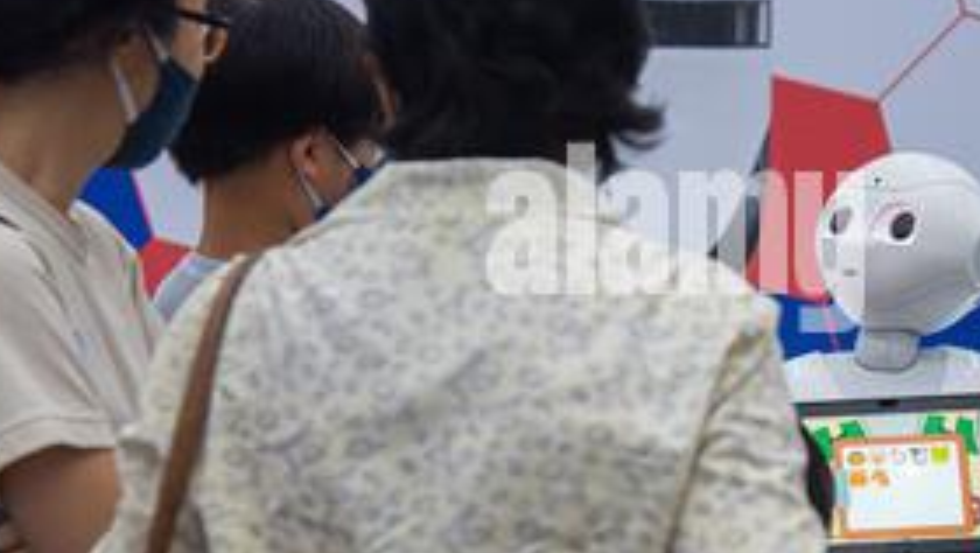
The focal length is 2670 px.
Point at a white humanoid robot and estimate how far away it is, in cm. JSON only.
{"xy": [908, 295], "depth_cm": 365.5}
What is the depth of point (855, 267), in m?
3.653
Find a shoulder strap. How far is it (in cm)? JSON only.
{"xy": [187, 442], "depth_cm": 211.2}
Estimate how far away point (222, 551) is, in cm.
210.8
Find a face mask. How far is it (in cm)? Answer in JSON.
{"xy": [155, 110], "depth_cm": 252.8}
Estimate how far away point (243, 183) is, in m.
2.902
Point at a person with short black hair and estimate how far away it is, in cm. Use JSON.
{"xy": [495, 414], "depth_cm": 207.7}
